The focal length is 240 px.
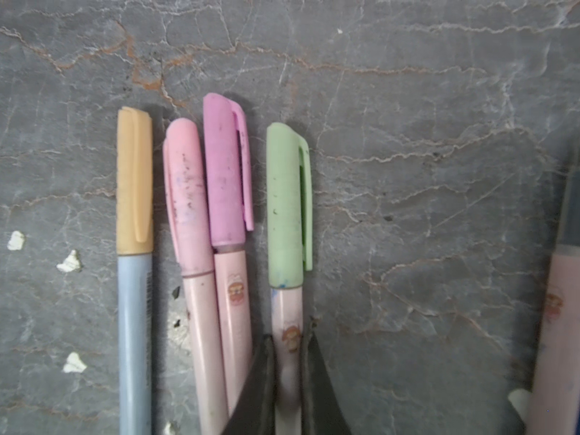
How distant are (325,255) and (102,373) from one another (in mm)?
106

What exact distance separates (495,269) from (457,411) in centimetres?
5.2

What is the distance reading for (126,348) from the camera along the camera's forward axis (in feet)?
0.312

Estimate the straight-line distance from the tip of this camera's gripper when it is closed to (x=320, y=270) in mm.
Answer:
31

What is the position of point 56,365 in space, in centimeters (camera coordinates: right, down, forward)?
(-10.2, 6.0, 10.8)

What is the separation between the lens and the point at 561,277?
86mm

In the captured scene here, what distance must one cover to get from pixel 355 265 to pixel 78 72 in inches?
6.02

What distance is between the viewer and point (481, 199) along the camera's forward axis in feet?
0.317

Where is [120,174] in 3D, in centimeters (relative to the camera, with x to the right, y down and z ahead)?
(-6.9, -1.6, 9.9)

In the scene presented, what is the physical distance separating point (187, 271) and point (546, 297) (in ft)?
0.430

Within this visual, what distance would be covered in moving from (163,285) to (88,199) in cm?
5.2

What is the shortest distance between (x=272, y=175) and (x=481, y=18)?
0.347ft

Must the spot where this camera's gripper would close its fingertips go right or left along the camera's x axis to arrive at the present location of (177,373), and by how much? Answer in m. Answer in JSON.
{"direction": "left", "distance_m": 0.044}

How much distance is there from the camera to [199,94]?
109 mm

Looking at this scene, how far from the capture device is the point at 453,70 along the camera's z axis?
100mm

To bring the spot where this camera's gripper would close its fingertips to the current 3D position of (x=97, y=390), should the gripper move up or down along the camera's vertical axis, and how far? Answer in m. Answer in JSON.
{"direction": "down", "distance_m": 0.022}

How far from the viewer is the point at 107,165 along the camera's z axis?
111 millimetres

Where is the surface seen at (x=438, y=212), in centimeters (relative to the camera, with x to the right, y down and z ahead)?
(5.8, -0.2, 9.8)

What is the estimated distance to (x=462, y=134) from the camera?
0.098m

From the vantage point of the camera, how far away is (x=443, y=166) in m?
0.098

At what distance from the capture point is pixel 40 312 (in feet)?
0.360

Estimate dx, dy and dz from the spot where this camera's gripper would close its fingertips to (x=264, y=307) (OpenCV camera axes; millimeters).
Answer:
(-8, -13, 6)
